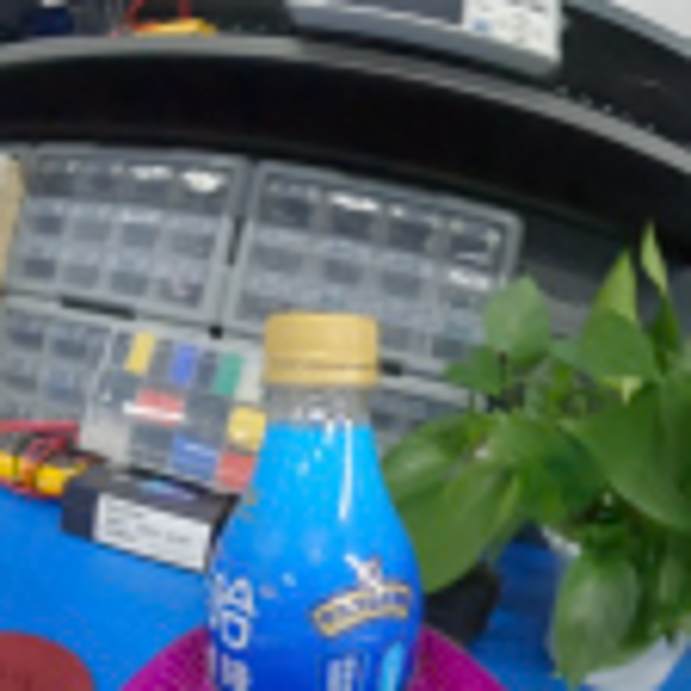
excess range of the spot at pixel [367, 157] relative to the spot at pixel [546, 46]: 30.3 centimetres
the small red disc seen at [15, 681] depth (from camera): 20.7 centimetres
deeper object, the blue drink bottle seen at [311, 632] vs the spot at pixel [453, 9]: the spot at pixel [453, 9]
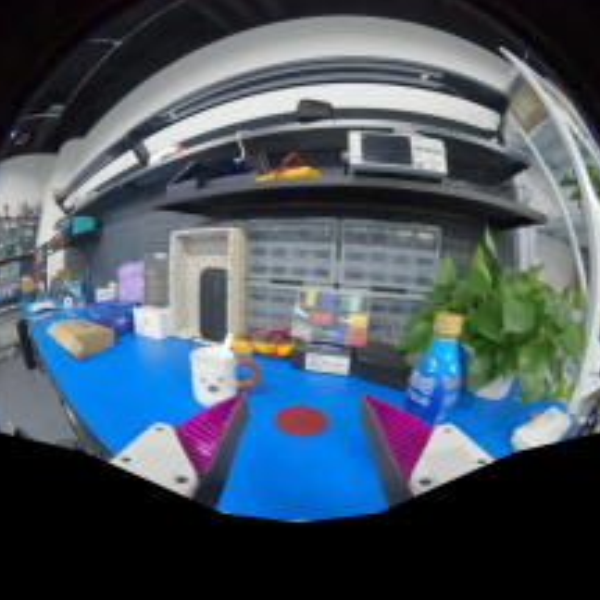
excess range of the white cup seen at [215, 373] relative to the spot at pixel [312, 481]: 12.8 centimetres
the spot at pixel [498, 343] depth (from camera): 28.3 centimetres
deeper object, the spot at pixel [323, 231] vs the spot at pixel [331, 431]: the spot at pixel [323, 231]
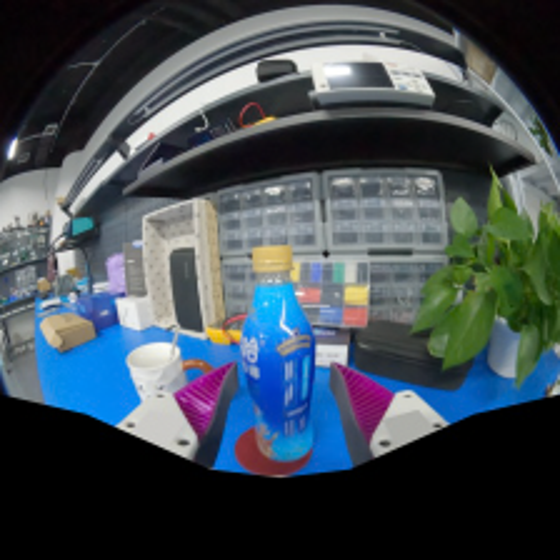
excess range of the dark red round coaster seen at [251, 453] relative to the blue bottle seen at [281, 351]: 3.9 centimetres
the spot at pixel [401, 171] depth (from camera): 36.5 centimetres
deeper object, the white cup seen at [156, 368] vs the spot at pixel [191, 351]: the spot at pixel [191, 351]
